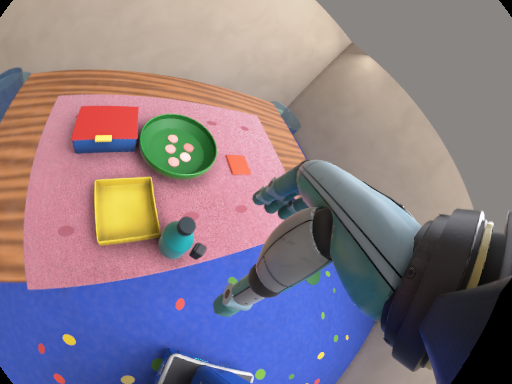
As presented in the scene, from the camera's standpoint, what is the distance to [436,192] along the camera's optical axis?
1.422 meters

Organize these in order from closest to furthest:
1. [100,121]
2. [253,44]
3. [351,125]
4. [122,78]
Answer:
1. [100,121]
2. [122,78]
3. [253,44]
4. [351,125]

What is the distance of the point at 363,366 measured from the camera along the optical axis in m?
1.174

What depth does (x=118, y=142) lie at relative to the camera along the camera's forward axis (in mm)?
409

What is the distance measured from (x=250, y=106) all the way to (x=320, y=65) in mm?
2176

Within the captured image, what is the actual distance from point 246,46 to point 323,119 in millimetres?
1511

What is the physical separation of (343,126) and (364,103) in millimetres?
458

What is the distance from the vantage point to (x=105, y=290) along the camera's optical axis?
0.728 m

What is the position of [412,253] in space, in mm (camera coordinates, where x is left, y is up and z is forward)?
(-53, -21, 45)

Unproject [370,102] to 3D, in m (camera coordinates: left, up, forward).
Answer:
(-1.507, 1.178, 1.940)

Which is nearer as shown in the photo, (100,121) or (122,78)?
(100,121)

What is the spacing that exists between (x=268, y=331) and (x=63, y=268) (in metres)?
1.411

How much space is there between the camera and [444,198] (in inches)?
52.84

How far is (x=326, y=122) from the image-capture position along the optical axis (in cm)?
249.3

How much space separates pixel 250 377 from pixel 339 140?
108.59 inches

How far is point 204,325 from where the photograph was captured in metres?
0.966

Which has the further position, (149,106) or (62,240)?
(149,106)

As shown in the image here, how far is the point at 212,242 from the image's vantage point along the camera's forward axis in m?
0.494

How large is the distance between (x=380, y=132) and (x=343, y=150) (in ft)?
1.944

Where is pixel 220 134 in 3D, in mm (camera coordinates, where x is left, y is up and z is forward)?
(145, 235, 728)

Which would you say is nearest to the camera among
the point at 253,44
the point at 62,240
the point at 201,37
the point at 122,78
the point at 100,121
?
the point at 62,240

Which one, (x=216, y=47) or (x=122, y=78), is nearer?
(x=122, y=78)

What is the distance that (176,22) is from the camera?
1.153 metres
